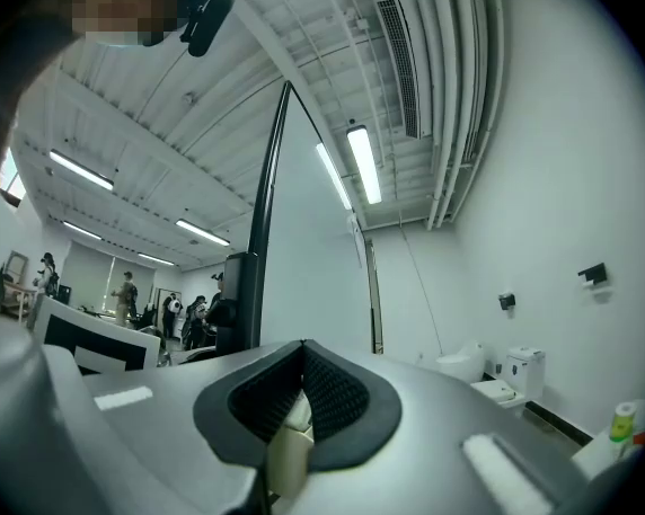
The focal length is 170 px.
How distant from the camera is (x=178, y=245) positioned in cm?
353.1

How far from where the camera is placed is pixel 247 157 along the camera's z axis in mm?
1637

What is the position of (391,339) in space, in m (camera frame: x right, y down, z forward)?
(1.068, 1.241, 2.379)

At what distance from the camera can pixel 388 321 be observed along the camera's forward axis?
2490 mm

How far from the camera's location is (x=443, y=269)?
94.03 inches

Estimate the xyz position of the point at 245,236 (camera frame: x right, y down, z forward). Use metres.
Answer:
(-1.630, -0.460, 3.377)

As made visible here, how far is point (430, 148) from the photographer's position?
158.9 centimetres

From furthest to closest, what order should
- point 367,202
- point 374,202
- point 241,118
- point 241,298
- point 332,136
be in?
point 367,202, point 374,202, point 332,136, point 241,118, point 241,298

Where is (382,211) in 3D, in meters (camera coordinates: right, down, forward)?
(1.018, -0.773, 2.769)

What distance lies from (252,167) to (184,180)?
1003 millimetres

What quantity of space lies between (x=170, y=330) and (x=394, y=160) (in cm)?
662.5

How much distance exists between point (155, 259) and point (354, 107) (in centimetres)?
551.5

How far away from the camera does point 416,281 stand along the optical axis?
2509 millimetres

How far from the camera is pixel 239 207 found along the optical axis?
7.535ft

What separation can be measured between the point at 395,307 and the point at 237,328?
2768 mm

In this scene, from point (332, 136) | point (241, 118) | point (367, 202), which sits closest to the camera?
point (241, 118)

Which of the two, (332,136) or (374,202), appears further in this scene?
(374,202)

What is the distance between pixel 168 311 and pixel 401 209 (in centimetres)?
647.1

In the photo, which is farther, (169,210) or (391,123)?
(169,210)

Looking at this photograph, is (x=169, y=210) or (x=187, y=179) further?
(x=169, y=210)

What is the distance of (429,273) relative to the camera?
8.104ft

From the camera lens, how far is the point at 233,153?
1557 millimetres

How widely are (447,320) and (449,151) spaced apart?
85.74 inches
